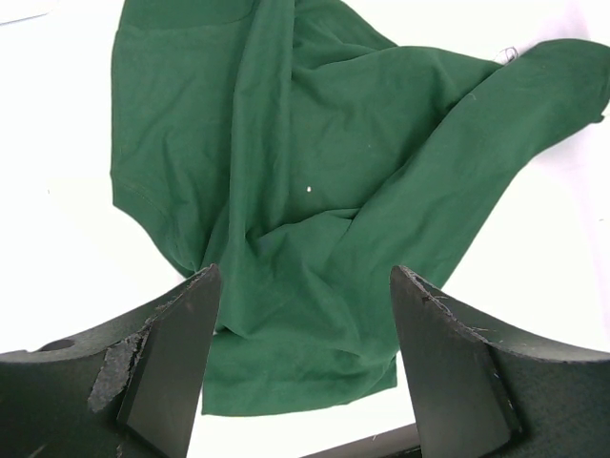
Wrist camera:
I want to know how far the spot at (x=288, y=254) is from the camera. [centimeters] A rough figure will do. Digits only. 34
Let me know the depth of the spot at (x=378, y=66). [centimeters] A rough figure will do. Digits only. 38
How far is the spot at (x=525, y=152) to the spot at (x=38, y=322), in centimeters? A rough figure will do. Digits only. 51
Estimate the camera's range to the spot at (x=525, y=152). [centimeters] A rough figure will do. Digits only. 39
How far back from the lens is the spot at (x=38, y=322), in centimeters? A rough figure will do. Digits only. 34
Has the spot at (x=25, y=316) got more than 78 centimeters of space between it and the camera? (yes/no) no
